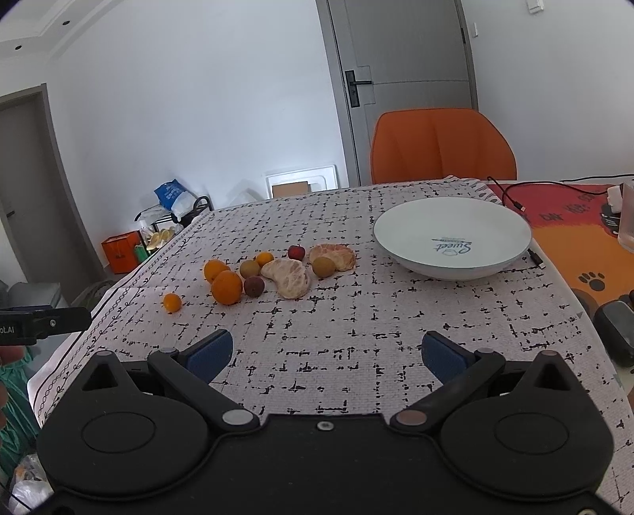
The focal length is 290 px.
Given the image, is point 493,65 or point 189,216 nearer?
point 493,65

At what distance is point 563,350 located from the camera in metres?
0.191

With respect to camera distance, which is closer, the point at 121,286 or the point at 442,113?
the point at 121,286

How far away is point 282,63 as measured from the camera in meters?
1.537

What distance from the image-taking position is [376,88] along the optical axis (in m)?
1.559

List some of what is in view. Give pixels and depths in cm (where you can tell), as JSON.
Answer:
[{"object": "empty white bowl", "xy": [452, 238], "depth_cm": 38.7}, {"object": "orange mat", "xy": [587, 238]}, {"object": "small mandarin", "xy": [172, 302], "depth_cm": 35.4}, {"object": "small red fruit", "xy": [296, 252], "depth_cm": 41.0}]

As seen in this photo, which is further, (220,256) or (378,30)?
(378,30)

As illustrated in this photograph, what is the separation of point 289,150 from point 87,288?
230.7 centimetres

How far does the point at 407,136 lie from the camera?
2.724 ft

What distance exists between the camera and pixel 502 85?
1.121 m

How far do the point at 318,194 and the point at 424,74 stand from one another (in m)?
1.411

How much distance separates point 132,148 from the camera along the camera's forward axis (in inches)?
74.20

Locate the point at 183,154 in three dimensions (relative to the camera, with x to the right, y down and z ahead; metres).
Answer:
(-1.048, -0.785, 1.901)

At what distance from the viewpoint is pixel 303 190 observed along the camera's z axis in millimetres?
1900

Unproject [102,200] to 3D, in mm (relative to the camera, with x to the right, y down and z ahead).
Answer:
(-2084, -569, 2137)

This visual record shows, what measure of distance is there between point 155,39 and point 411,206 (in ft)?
7.537

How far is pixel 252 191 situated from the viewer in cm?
200.5

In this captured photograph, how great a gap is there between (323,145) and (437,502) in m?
1.929
